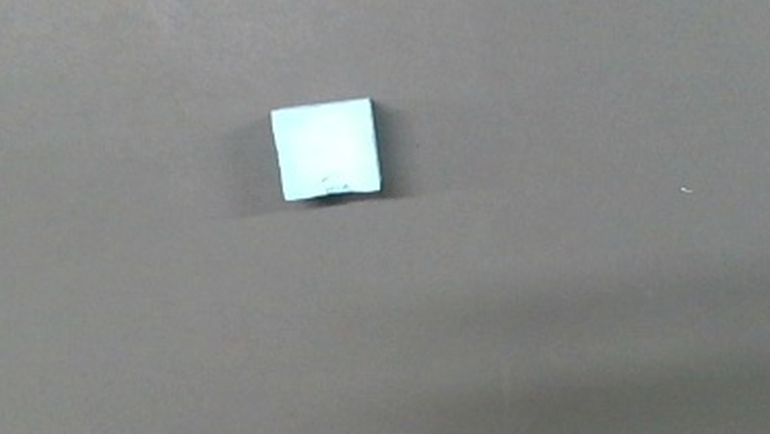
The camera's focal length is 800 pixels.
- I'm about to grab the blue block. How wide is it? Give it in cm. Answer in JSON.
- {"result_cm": 6.0}
